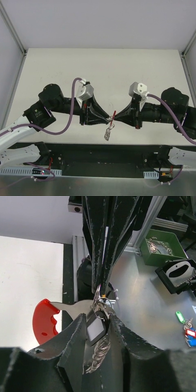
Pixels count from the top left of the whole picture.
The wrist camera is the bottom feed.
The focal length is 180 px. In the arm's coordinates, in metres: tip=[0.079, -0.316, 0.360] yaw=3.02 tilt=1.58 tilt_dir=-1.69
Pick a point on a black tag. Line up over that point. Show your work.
Black tag: at (96, 330)
Going straight down, the gripper lands at: (98, 318)
Gap right in the image ≈ 0.001 m
Gap up in the image ≈ -0.006 m
Image right, in the arm's axes = (cos(yaw), sin(yaw)) = (cos(3.02), sin(3.02)) = (-0.993, 0.121)
Image up, in the arm's axes = (-sin(yaw), cos(yaw)) = (-0.121, -0.993)
Move = gap right * image right + gap up * image up = 0.001 * (-0.993, 0.121) + (-0.006) * (-0.121, -0.993) = (0.000, 0.006) m
Goal = tip + move = (0.079, -0.316) + (0.000, 0.006) = (0.079, -0.310) m
Length of the move = sqrt(0.000^2 + 0.006^2) = 0.006 m
Lined up before moving (within 0.02 m)? 0.006 < 0.02, so yes
